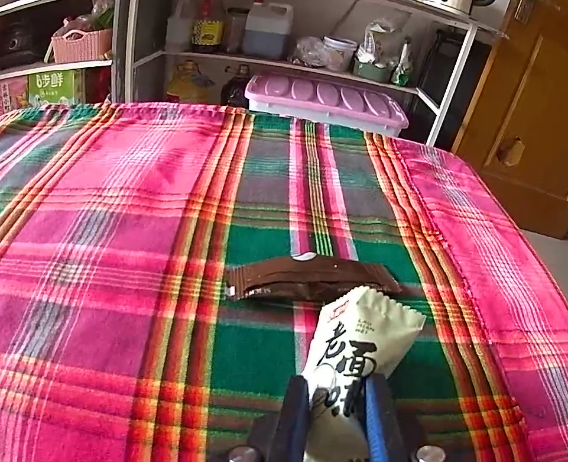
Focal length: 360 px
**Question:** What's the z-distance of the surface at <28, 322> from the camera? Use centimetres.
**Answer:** 14.3 cm

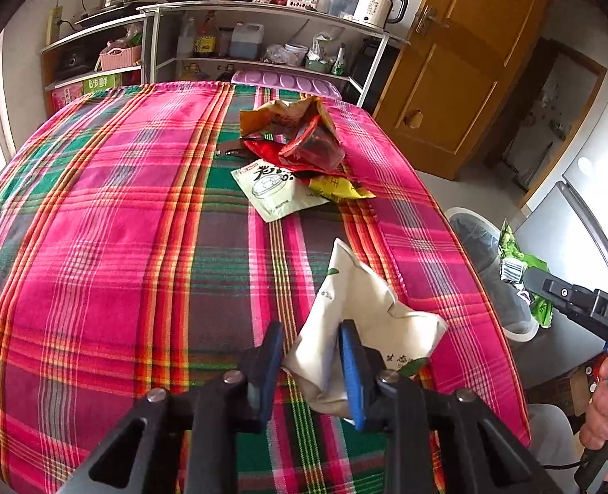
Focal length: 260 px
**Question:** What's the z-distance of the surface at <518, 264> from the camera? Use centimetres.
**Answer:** 14.5 cm

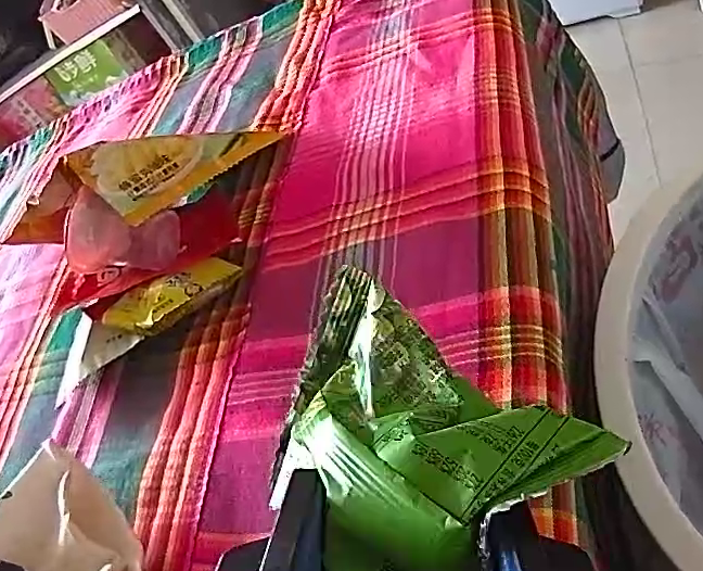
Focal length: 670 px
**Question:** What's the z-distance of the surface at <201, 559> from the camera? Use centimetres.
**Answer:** 19.7 cm

